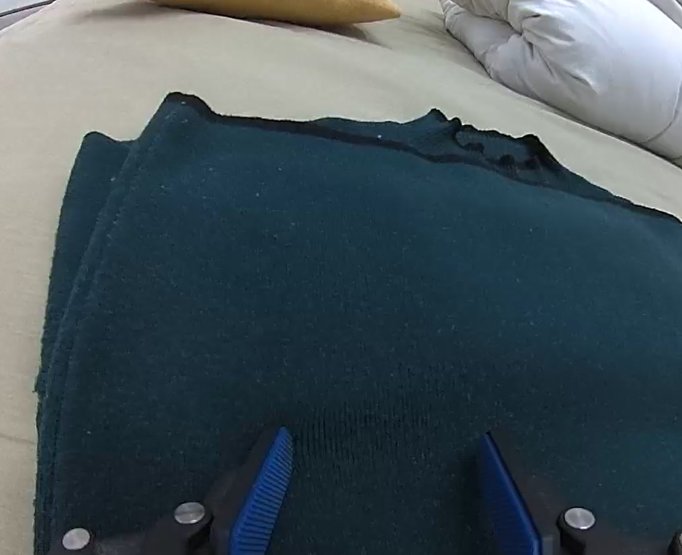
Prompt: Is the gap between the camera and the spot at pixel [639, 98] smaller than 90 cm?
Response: Yes

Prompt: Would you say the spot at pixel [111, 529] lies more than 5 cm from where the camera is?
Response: Yes

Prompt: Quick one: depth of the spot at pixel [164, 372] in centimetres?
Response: Somewhere near 11.1 cm.

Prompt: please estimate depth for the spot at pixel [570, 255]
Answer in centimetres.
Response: That's 19.7 cm.

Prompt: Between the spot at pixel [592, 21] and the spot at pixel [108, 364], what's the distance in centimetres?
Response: Estimated: 57.0 cm.

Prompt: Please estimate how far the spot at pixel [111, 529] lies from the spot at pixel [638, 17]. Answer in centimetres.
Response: Roughly 67.3 cm in a straight line.

